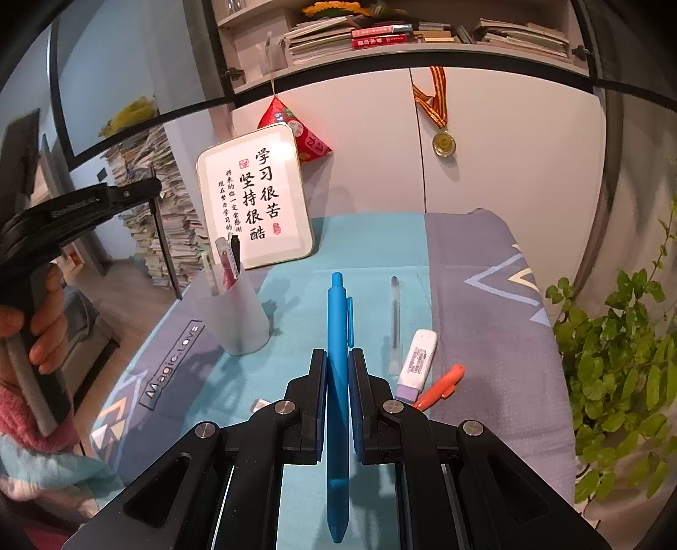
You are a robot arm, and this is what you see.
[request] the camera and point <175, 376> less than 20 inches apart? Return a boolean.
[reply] True
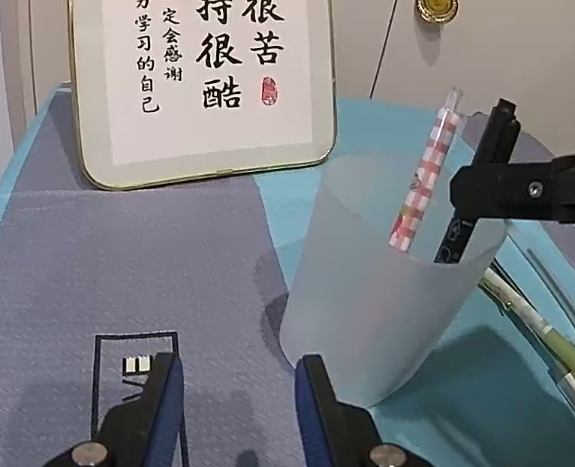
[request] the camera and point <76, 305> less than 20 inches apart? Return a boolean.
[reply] True
